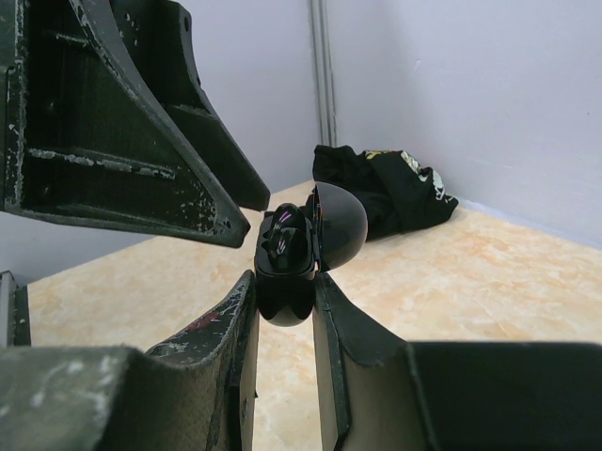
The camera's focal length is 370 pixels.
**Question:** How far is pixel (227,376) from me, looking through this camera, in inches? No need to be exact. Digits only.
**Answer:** 3

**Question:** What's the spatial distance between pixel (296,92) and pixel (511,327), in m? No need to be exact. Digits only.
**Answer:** 0.68

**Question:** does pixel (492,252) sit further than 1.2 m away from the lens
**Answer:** no

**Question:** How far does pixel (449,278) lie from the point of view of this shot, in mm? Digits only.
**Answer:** 509

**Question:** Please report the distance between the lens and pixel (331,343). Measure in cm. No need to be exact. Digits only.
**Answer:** 8

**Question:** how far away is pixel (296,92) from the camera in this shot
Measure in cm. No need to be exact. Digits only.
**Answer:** 87

